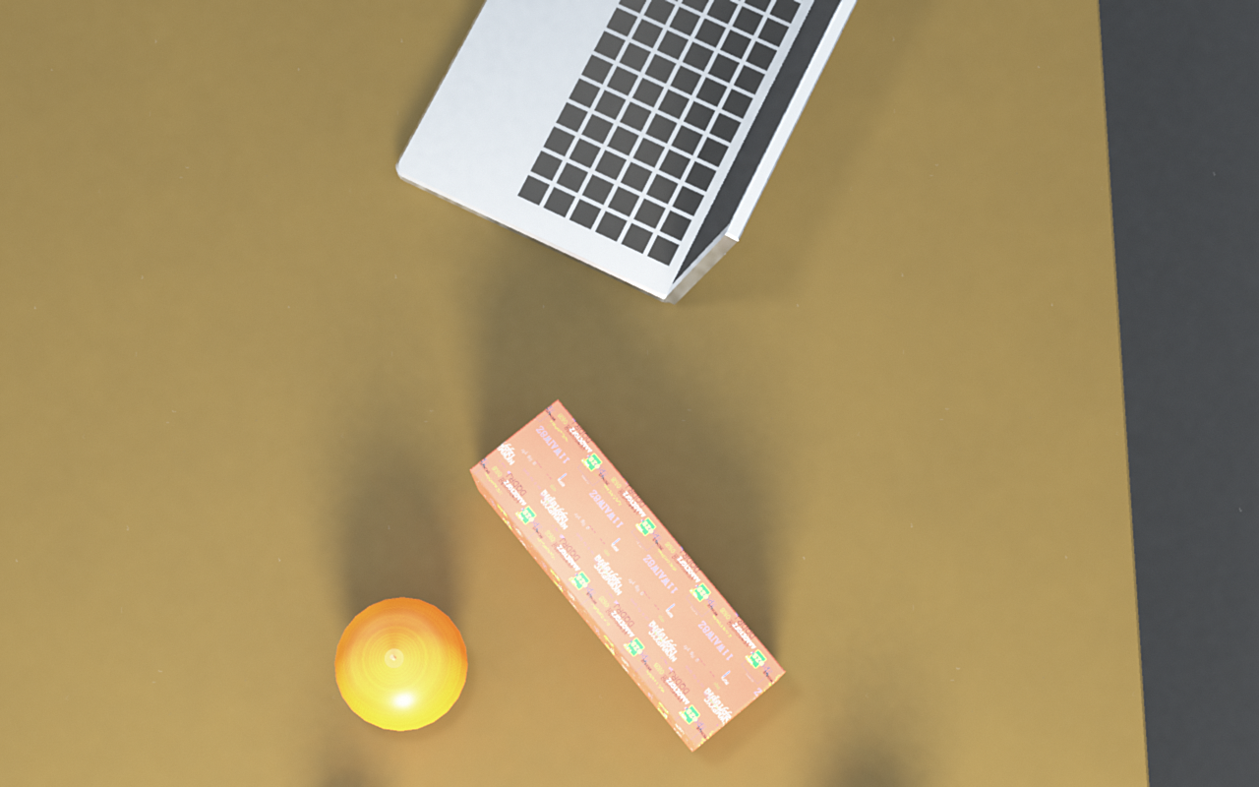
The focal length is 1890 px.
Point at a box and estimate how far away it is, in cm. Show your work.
Location: (626, 575)
Edge pixels: (510, 438), (739, 712)
Size in pixels = sqrt((739 - 510)^2 + (712 - 438)^2) = 357 px
Actual size ≈ 21.4 cm
Distance = focal length * actual size / size in pixels = 1890 * 21.4 / 357 = 113.3 cm
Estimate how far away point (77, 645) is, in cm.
119.0
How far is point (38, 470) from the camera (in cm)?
121.6
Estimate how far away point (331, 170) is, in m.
1.26
